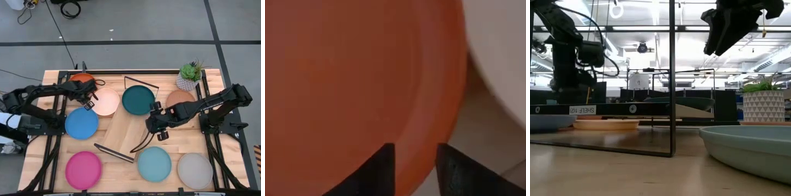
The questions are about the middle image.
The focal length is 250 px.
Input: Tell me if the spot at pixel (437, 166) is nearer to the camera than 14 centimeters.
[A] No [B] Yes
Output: [B] Yes
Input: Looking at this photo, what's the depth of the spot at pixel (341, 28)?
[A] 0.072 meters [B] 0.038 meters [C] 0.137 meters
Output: [C] 0.137 meters
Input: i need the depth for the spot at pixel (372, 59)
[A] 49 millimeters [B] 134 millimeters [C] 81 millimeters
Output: [B] 134 millimeters
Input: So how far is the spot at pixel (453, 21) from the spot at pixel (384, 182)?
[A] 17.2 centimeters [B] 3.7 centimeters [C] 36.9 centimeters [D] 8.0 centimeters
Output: [D] 8.0 centimeters
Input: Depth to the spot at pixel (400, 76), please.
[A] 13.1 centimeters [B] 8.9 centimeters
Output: [A] 13.1 centimeters
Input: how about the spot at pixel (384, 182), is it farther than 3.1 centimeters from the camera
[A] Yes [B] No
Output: [A] Yes
